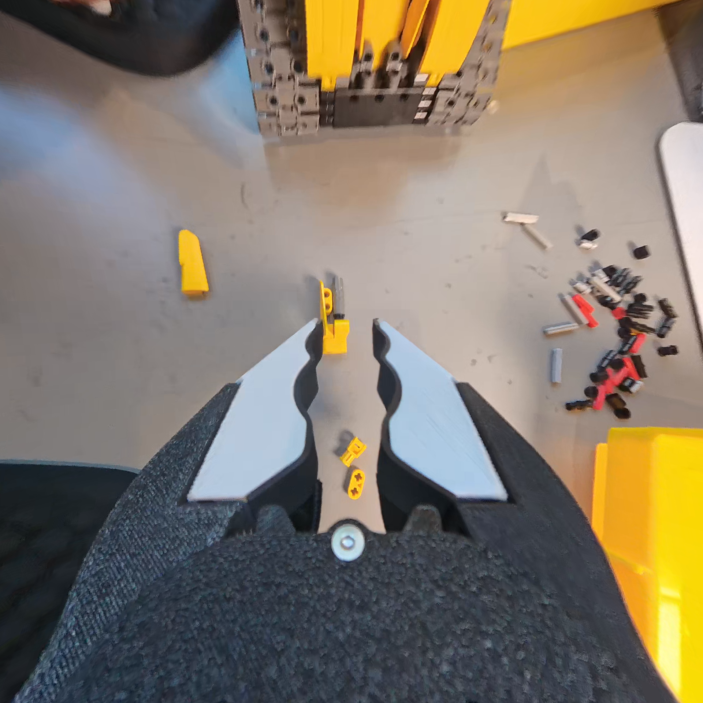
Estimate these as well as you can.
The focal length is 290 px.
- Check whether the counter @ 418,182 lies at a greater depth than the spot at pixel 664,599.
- Yep.
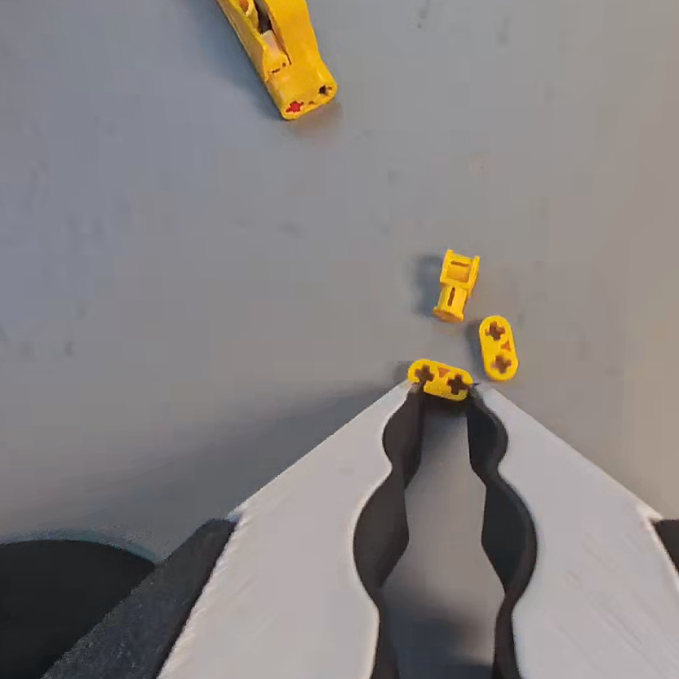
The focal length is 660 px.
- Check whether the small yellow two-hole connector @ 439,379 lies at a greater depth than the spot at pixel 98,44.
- Nope.
